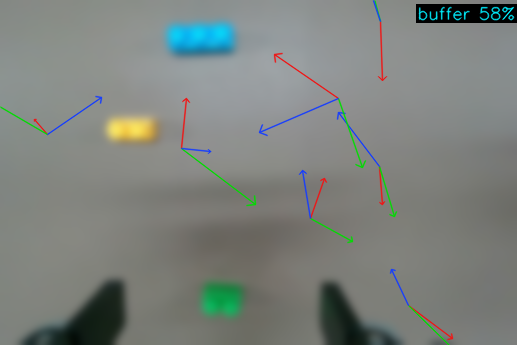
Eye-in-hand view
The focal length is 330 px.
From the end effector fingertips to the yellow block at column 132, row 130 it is 38 centimeters.
